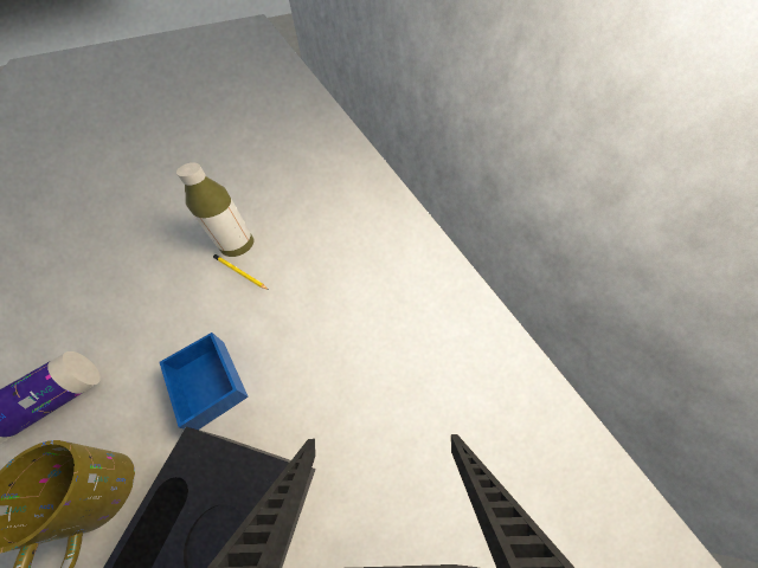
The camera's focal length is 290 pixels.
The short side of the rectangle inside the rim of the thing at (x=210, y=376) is 5.8 cm.
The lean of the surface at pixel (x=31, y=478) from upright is 3°.
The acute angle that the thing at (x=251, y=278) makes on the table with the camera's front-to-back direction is 53°.
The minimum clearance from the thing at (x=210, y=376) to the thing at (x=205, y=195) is 15.4 cm.
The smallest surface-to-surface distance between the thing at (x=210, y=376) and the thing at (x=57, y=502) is 6.3 cm.
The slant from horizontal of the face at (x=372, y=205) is 0°.
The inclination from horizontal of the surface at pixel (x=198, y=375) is 0°.
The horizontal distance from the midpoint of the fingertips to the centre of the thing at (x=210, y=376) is 23.6 cm.
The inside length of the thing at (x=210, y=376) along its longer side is 8.3 cm.
